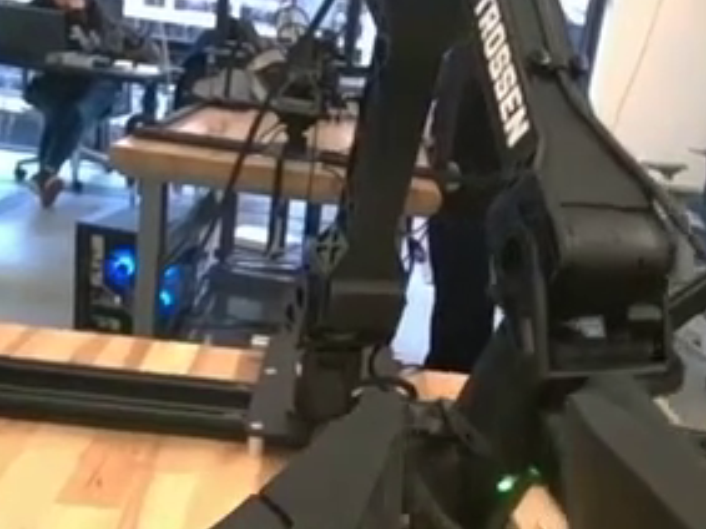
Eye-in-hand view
From where the camera sits, does the spot at <285, 165> lie nearer than the spot at <699, 195>?
=> Yes
From where the camera sits, does the spot at <415, 383> lie nearer than the spot at <634, 305>?
=> No
From where the camera sits, does the spot at <1, 81> lie nearer than the spot at <133, 405>?
=> No
So how far away from us is the spot at <218, 233> in this picture?
=> The spot at <218, 233> sits about 3.02 m away.
what's the real distance the spot at <699, 195> to the spot at <415, 383>
=> Around 2.66 m.
Say how far the spot at <634, 305> is from the spot at <133, 405>.
=> ~0.45 m
Quick check: how far is the spot at <218, 233> from the spot at <1, 81>?
=> It comes to 1.80 m.
